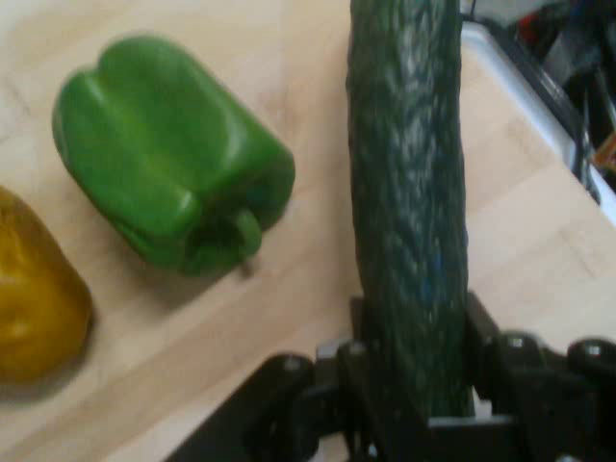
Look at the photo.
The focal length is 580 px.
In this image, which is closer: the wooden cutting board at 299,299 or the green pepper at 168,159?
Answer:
The green pepper is closest.
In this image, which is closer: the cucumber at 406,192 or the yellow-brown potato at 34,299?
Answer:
The cucumber is closest.
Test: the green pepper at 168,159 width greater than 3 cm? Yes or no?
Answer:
yes
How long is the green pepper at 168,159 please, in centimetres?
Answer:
Best guess, 8.9 cm.
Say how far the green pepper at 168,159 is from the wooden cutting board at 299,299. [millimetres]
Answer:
Looks like 85 mm.
